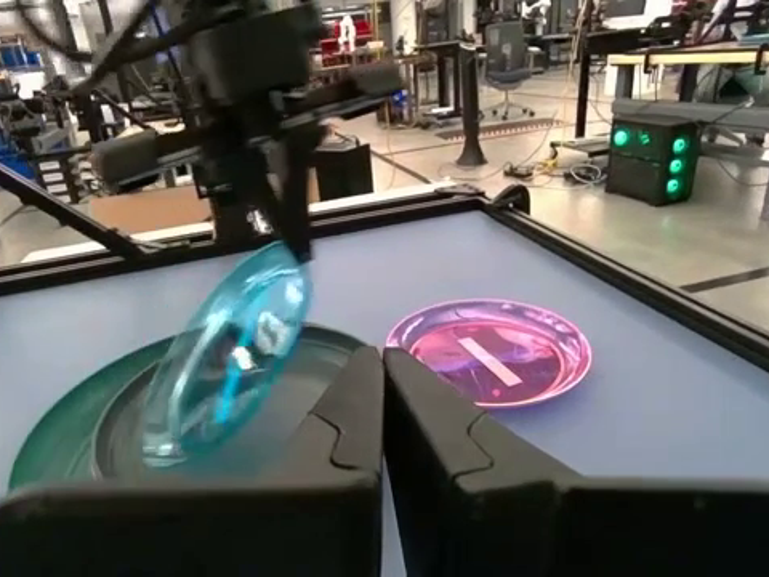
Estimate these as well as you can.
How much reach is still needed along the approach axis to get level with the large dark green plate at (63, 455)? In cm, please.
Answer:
Estimated 20.0 cm.
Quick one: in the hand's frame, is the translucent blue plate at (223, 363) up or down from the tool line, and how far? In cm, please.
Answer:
Shift 8.8 cm down.
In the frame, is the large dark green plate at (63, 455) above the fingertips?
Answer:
No.
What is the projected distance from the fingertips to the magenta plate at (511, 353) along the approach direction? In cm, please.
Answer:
Still 29.1 cm.
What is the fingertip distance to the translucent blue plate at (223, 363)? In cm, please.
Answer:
19.8 cm in a straight line.
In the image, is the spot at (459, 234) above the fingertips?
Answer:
Yes.
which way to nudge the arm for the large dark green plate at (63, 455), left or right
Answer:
Left!
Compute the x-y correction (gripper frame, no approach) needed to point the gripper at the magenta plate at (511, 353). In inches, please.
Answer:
It's 5.4 in to the right and 5.9 in down.
